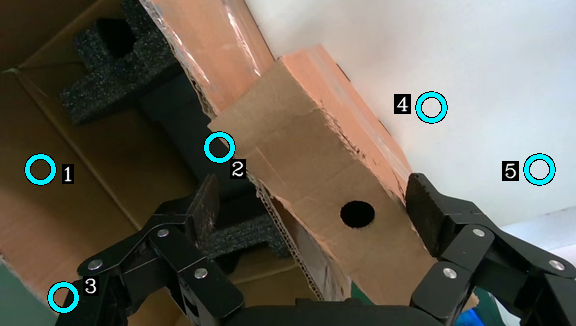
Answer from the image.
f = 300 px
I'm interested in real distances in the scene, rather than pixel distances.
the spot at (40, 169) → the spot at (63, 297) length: 153 mm
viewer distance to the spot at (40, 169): 352 mm
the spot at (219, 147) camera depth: 481 mm
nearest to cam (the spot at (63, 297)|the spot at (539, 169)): the spot at (63, 297)
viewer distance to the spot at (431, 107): 373 mm
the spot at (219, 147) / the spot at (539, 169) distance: 462 mm
